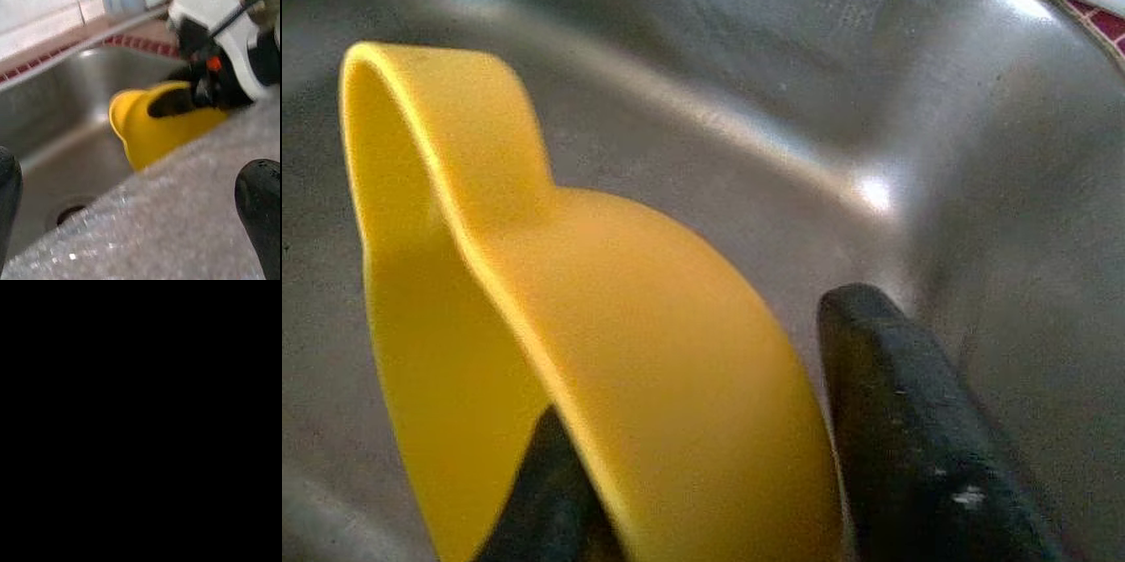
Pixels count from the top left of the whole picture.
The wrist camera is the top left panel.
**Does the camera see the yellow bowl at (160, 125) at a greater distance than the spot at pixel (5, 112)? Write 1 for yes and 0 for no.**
0

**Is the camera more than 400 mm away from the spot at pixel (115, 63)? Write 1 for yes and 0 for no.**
1

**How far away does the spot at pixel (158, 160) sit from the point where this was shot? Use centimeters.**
23.2 cm

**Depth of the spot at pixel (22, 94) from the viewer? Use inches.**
19.3 in

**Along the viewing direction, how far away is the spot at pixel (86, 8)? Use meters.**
0.620 m

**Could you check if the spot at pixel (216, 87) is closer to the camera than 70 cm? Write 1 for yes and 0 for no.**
1

